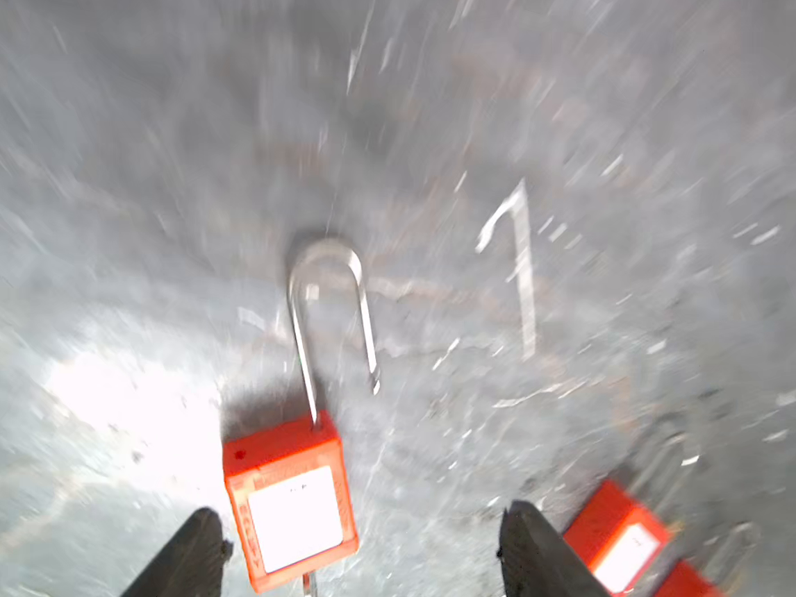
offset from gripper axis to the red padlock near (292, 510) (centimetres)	left by 2 / down by 5
